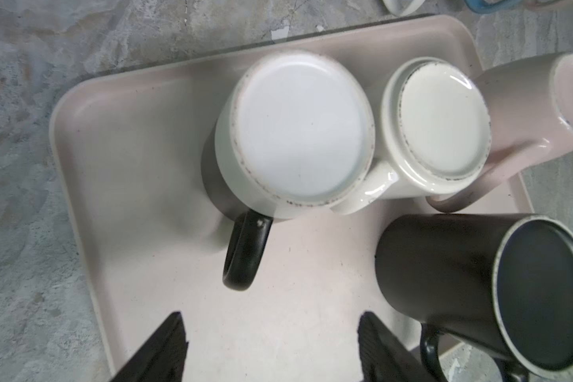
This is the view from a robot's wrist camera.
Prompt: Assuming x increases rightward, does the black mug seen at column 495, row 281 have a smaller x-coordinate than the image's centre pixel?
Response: No.

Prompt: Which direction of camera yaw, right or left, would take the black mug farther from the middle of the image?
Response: Left.

